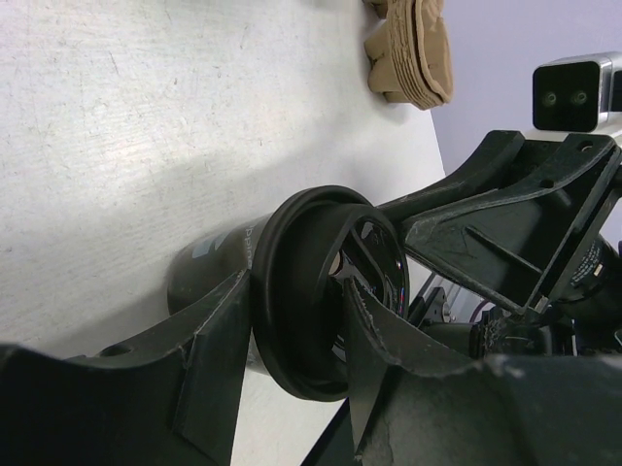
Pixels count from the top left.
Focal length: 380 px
i need the depth for the lid at (x=311, y=292) Roughly 12.9cm.
Along the viewing direction, how far away is pixel (x=254, y=79)? Roughly 27.6cm.
Give the depth of pixel (x=385, y=121) relative to the camera. Roughly 44.9cm.
Measured from the camera, is pixel (x=293, y=35) farther than pixel (x=186, y=185)? Answer yes or no. Yes.
